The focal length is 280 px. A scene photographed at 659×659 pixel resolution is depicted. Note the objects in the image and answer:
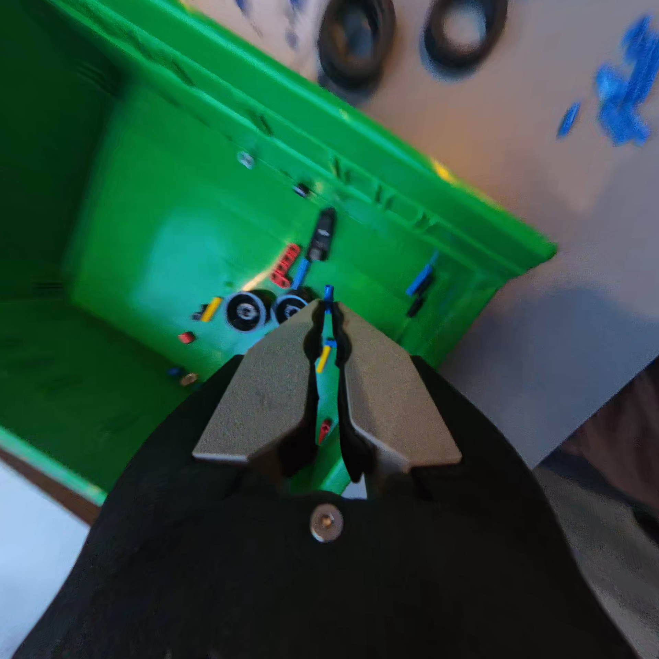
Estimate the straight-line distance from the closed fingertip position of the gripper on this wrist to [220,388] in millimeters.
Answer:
84

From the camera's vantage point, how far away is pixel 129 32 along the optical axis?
0.125 m

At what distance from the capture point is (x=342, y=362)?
0.109 m

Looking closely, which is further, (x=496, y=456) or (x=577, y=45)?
(x=577, y=45)

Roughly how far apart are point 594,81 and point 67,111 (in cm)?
32.7

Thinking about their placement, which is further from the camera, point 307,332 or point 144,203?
point 144,203

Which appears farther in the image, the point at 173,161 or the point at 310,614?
the point at 173,161

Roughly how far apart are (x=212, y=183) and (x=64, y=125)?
0.093 metres

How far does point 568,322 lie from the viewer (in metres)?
0.197

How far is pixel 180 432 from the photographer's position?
0.070 metres

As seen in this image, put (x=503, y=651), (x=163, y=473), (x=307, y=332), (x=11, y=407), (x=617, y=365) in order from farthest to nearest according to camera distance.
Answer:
(x=617, y=365), (x=11, y=407), (x=307, y=332), (x=163, y=473), (x=503, y=651)

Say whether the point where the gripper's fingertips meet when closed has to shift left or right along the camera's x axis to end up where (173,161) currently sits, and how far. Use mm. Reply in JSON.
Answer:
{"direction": "left", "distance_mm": 113}

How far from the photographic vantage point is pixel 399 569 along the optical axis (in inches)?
1.75

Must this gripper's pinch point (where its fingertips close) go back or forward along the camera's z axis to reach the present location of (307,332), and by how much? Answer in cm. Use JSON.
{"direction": "back", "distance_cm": 4.6}

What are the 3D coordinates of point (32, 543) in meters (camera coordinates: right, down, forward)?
(-0.210, 0.152, 0.196)

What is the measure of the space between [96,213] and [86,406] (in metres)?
0.148

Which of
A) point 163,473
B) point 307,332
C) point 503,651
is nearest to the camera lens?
point 503,651

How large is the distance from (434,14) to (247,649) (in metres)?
0.261

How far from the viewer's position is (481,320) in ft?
0.668

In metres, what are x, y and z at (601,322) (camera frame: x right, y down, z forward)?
(0.191, -0.005, 0.194)

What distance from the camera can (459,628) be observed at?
0.039m

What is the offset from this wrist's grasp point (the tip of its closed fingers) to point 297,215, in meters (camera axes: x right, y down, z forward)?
(-0.023, -0.068, 0.047)

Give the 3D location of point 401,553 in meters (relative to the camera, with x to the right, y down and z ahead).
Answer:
(0.012, 0.037, 0.046)

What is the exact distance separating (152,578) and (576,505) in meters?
1.353

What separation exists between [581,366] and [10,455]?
0.403 metres

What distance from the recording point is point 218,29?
0.094 metres

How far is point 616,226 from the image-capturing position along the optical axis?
181 mm
